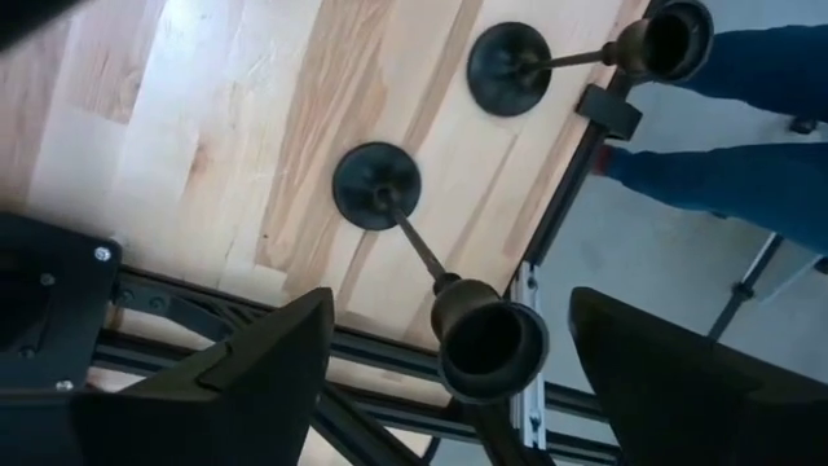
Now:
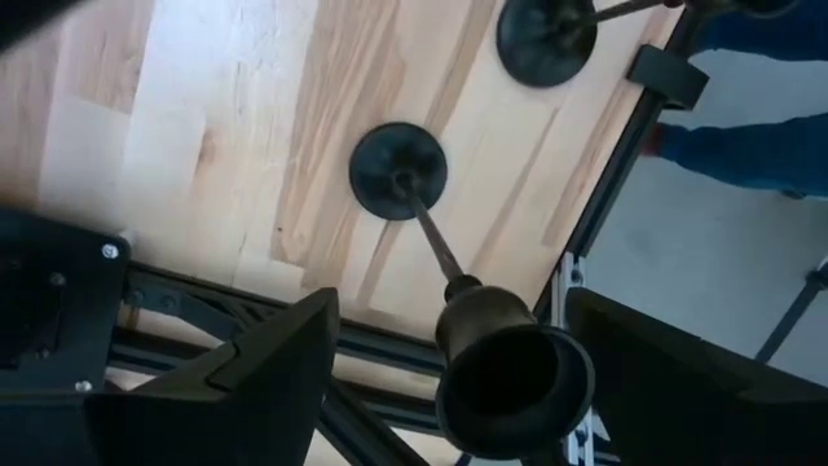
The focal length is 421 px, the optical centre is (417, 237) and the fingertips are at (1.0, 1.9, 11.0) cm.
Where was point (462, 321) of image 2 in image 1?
[451, 305]
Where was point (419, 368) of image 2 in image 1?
[393, 366]
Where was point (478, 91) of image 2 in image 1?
[449, 117]
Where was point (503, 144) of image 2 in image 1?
[471, 164]
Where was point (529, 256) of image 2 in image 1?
[491, 264]
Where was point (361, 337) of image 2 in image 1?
[341, 338]
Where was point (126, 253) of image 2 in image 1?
[118, 256]
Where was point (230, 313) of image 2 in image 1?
[219, 314]
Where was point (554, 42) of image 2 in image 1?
[515, 79]
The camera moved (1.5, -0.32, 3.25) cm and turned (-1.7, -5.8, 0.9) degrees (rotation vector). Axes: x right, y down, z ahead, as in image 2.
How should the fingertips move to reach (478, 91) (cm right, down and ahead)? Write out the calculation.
Same point in image 1: (449, 117)
Lens distortion: small
Corrected for the turn = (449, 117) rotated by (1.7, 5.8, -0.9) degrees = (491, 101)
Disparity in x = 491 - 478 = 13 px
Pixels from centre = 491 - 417 = 74 px
Depth = (focal length × move right - pixels from centre × move ahead) / disparity = (421 × 1.5 - 74 × 3.25) / 13 = (631.5 - 240.5) / 13 = 391 / 13 = 30.1 cm
Right of the camera = (x - centre x) × depth / focal length = (478 - 417) × 30.1 / 421 = 4.4 cm
Down from the camera = (y - centre y) × depth / focal length = (91 - 237) × 30.1 / 421 = -10.4 cm
From the fingertips = (right, down, depth) - fingertips = (4.4, -10.4, 30.1) - (1.0, 1.9, 11.0) = (3.4, -12.3, 19.1) cm
Would the fingertips close on that exact spot? no
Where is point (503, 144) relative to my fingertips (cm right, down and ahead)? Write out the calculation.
Same point in image 1: (471, 164)
Lens distortion: small, but the point shifts too little to triangulate reliably
Depth by eye ≈ 31.6 cm
Right of the camera = (x - centre x) × depth / focal length = (503 - 417) × 31.6 / 421 = 6.5 cm
Down from the camera = (y - centre y) × depth / focal length = (144 - 237) × 31.6 / 421 = -7.0 cm
From the fingertips = (right, down, depth) - fingertips = (6.5, -7.0, 31.6) - (1.0, 1.9, 11.0) = (5.5, -8.9, 20.6) cm
Would the fingertips close on that exact spot? no
